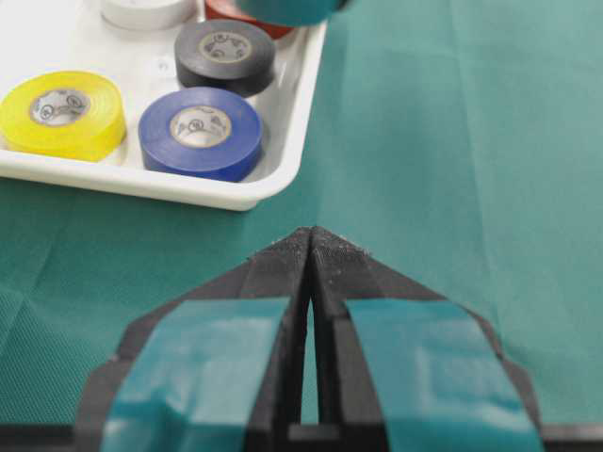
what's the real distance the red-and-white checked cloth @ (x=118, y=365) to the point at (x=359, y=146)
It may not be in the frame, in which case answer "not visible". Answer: not visible
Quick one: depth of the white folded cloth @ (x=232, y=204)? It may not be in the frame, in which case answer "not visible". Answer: not visible
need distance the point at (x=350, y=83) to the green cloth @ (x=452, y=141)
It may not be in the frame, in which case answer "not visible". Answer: 3.2 in
